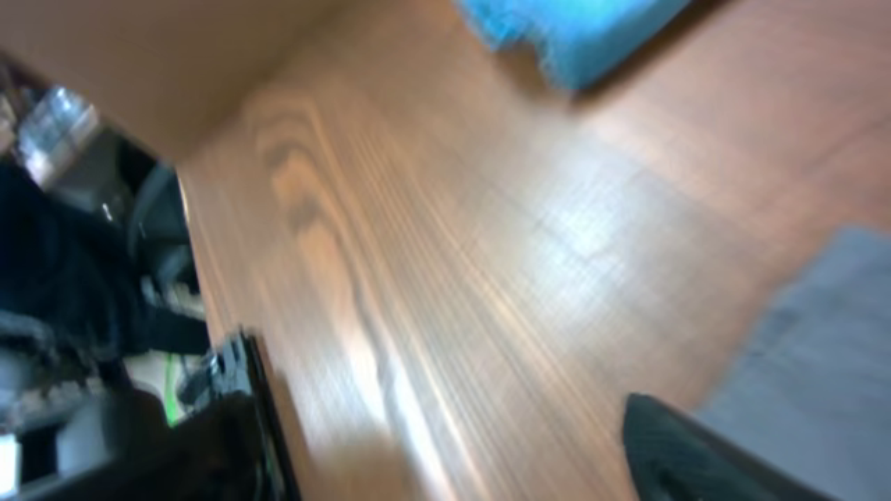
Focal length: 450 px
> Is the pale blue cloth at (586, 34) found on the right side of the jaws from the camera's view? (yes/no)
yes
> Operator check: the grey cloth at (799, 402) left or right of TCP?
right
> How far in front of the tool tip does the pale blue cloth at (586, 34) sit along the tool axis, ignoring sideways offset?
30.6cm
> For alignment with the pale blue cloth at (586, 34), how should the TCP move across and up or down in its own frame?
right: 10.8cm, then up: 7.8cm
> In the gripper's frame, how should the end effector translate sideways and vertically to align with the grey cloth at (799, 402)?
right: 17.9cm, then down: 9.2cm
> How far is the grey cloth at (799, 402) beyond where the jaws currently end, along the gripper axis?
10.2cm
